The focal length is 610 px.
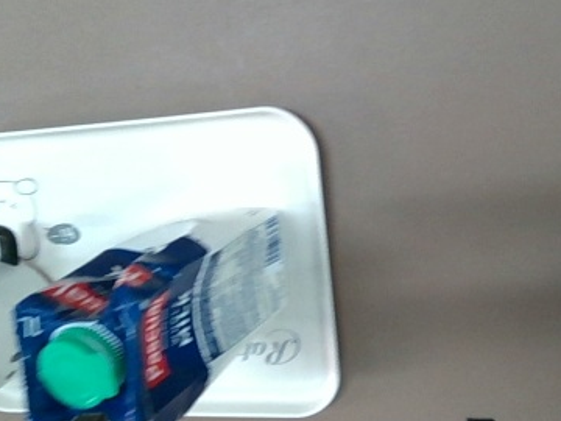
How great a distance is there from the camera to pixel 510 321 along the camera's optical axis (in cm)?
38.8

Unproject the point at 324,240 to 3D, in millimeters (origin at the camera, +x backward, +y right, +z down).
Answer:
(-404, 30, 20)

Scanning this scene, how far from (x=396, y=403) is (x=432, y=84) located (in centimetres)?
22.1

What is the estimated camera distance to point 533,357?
15.29 inches

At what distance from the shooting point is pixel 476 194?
14.89 inches

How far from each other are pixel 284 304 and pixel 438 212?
0.407 ft

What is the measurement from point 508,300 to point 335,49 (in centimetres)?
19.9

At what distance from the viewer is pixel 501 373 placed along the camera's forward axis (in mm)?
397

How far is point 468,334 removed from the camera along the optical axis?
0.40 metres

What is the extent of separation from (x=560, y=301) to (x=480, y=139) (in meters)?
0.12

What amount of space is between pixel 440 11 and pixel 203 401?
32.3 cm

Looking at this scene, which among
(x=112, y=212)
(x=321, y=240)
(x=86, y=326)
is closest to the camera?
(x=86, y=326)

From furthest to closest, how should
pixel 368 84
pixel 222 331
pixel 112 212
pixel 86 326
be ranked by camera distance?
pixel 112 212 > pixel 368 84 > pixel 222 331 > pixel 86 326

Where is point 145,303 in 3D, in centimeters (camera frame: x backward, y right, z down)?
(-25.5, -5.5, 3.8)

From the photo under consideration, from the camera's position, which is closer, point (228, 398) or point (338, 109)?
point (338, 109)

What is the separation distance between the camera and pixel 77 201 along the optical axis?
45.7cm

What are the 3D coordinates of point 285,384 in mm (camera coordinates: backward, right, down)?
(-441, 5, 127)

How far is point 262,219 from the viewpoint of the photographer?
15.49 inches

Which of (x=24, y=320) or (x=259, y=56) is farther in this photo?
(x=259, y=56)

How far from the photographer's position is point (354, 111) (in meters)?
0.39

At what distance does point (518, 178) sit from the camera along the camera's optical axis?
369 millimetres

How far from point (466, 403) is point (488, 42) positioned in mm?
241

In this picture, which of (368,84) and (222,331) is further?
(368,84)
